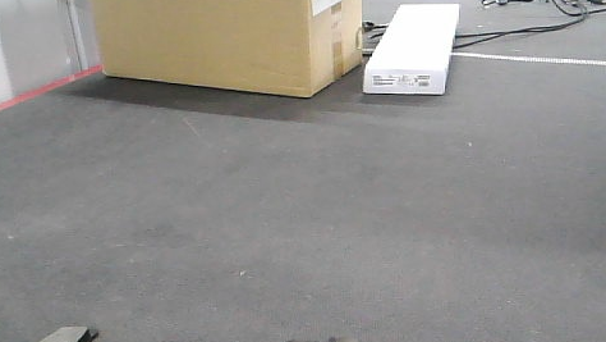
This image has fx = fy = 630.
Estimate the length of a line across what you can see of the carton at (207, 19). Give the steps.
Real span ≈ 49.3 cm
Endpoints: (93, 19), (361, 19)
Span in pixels = 361 − 93 = 268 px
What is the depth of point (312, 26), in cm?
102.5
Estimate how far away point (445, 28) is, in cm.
127.1
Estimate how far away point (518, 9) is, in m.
1.660
